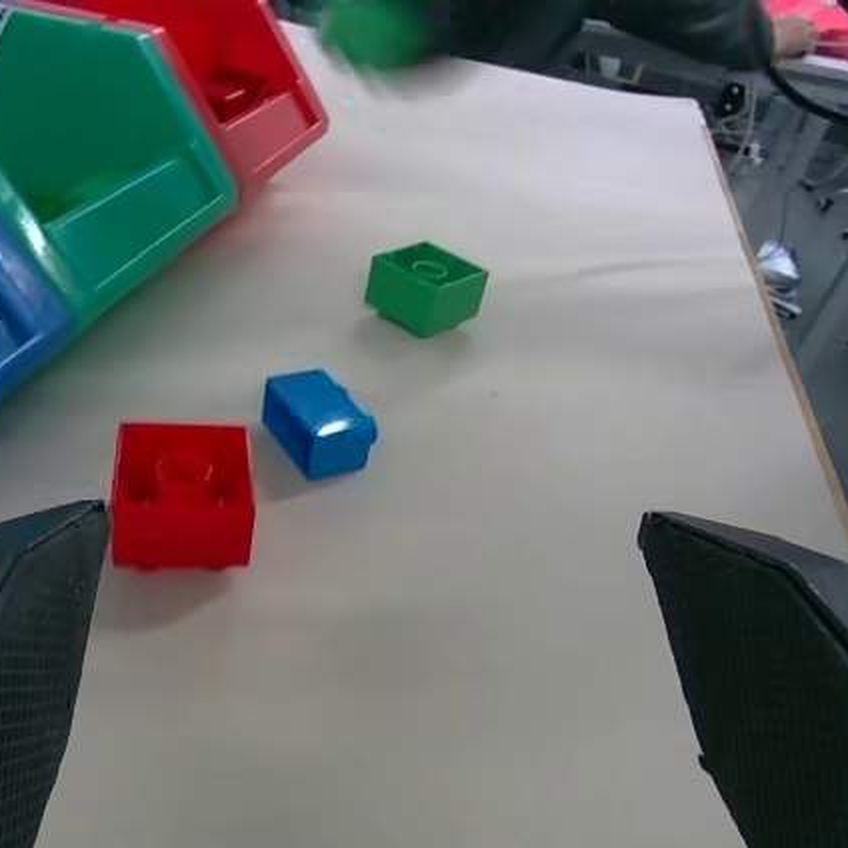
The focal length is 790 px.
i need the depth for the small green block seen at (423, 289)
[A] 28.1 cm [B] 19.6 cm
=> A
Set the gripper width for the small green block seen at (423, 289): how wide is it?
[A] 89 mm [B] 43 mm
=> B
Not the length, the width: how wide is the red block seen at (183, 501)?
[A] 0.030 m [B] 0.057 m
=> A
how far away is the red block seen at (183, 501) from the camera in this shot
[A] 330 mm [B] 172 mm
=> B
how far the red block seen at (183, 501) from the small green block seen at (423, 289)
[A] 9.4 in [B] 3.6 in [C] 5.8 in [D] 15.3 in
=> C
